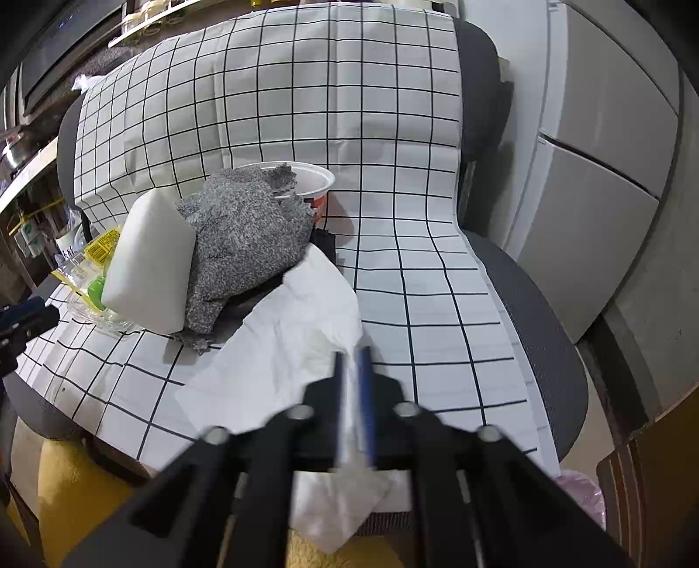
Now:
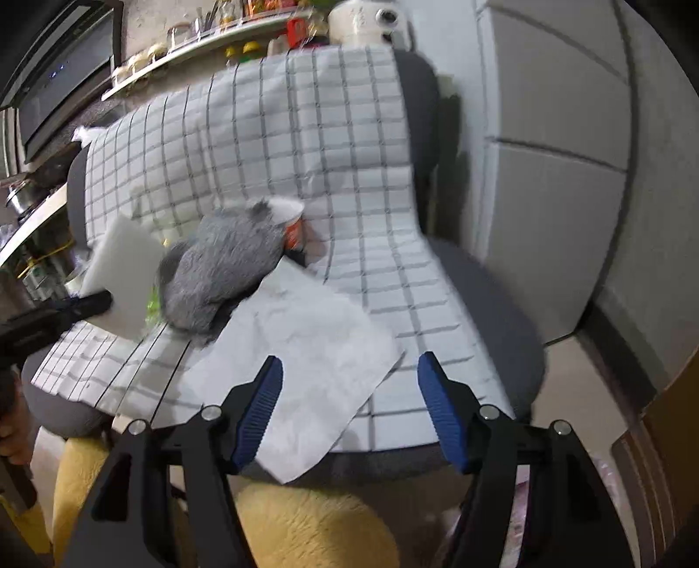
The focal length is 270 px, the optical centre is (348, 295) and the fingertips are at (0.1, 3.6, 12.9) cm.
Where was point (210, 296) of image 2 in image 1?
[213, 289]
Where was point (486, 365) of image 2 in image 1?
[539, 410]
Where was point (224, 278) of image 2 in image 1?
[232, 265]
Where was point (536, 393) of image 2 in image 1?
[575, 439]
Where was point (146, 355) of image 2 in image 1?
[130, 354]
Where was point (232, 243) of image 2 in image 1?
[245, 218]
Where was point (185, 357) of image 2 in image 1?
[178, 366]
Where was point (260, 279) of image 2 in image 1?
[283, 270]
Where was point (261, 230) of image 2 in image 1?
[284, 203]
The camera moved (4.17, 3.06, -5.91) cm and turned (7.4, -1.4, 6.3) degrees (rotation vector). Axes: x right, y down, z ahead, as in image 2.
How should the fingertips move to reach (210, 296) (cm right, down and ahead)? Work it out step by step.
Match in image 1: (213, 289)
Lens distortion: small
With the camera's turn undone = (213, 289) rotated by (-7.4, 1.4, -6.3) degrees = (222, 338)
Parallax in y = 338 - 296 = 42 px
Pixels from centre = 338 - 295 = 43 px
Depth = (focal length · move down - pixels from centre · move ahead) / parallax = (270 · 3.06 - 43 · (-5.91)) / 42 = (826.2 - (-254.13)) / 42 = 1080.33 / 42 = 25.7 cm
Right of the camera ≈ -14.6 cm
Down from the camera ≈ 0.1 cm
From the fingertips = (right, down, depth) - fingertips = (-14.6, 0.1, 25.7) - (0.1, 3.6, 12.9) = (-14.7, -3.5, 12.8) cm
Would the fingertips close on that exact spot? no
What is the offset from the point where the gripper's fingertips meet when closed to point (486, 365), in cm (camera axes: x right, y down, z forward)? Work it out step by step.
Match in image 1: (539, 410)
Lens distortion: too large to triangulate
Depth by eye ≈ 19.6 cm
Right of the camera ≈ 11.3 cm
Down from the camera ≈ 5.8 cm
From the fingertips = (right, down, depth) - fingertips = (11.3, 5.8, 19.6) - (0.1, 3.6, 12.9) = (11.2, 2.2, 6.7) cm
Would the fingertips close on that exact spot? no
